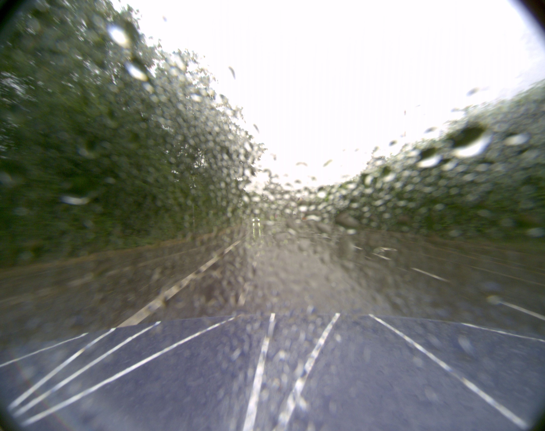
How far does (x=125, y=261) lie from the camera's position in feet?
22.3

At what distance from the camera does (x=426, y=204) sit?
30.7 feet

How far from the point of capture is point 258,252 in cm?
876

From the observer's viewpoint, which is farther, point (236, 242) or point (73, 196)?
point (236, 242)

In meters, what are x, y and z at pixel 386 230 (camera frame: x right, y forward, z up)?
(7.82, 13.29, -0.90)

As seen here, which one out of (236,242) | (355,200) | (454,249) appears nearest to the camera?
(454,249)

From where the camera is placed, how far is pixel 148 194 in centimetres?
897

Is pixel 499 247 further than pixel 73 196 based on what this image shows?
No

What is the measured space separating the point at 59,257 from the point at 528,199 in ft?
47.3

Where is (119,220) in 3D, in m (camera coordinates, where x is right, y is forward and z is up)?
(-6.61, 8.21, -0.11)

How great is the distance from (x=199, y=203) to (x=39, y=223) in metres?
8.61

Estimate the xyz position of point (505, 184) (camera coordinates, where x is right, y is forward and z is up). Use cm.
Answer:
(721, 595, 103)

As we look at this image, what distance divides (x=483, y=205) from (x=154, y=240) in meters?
14.1

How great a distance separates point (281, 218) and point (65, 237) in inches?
2014

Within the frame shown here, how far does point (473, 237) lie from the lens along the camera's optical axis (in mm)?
7324

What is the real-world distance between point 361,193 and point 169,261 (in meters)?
14.7

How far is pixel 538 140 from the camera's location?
5095 millimetres

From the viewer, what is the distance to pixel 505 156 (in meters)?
6.06

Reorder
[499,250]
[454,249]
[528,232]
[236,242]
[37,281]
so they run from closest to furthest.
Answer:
[37,281], [528,232], [499,250], [454,249], [236,242]

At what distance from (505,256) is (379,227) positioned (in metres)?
8.42

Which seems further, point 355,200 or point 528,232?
point 355,200

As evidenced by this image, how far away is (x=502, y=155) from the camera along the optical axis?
615cm

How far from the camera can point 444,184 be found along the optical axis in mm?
8196
